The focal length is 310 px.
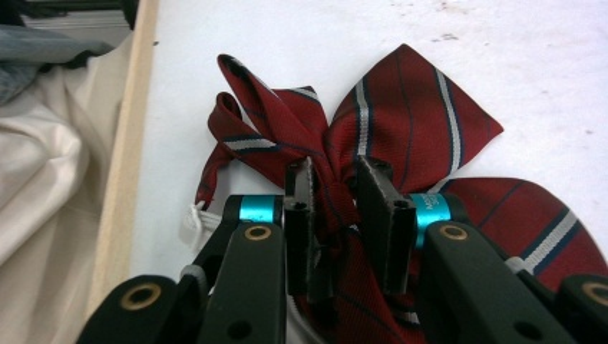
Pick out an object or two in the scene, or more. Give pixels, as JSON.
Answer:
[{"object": "striped bow tie", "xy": [402, 121]}]

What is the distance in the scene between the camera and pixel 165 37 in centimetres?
16.6

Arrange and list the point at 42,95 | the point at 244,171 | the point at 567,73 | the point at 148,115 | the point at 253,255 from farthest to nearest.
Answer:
the point at 42,95, the point at 567,73, the point at 148,115, the point at 244,171, the point at 253,255

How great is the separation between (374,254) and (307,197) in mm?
24

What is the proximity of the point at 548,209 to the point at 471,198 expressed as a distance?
2.2 centimetres

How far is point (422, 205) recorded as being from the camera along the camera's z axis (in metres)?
0.080

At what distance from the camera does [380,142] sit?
0.377 feet

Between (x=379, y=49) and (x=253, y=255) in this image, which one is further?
(x=379, y=49)

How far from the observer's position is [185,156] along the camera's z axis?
0.418ft

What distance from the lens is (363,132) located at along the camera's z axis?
0.116 m

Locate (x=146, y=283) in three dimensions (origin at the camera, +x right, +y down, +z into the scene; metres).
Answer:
(-0.028, 0.020, 0.055)

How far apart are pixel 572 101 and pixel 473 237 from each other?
5.47 inches

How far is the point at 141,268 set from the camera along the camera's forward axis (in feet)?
0.345

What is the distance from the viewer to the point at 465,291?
0.052 metres

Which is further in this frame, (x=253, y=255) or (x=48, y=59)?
(x=48, y=59)

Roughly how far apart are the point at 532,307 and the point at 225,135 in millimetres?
89

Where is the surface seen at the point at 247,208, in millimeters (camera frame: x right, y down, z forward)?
(-15, 10, 82)

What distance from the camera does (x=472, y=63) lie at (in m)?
0.165
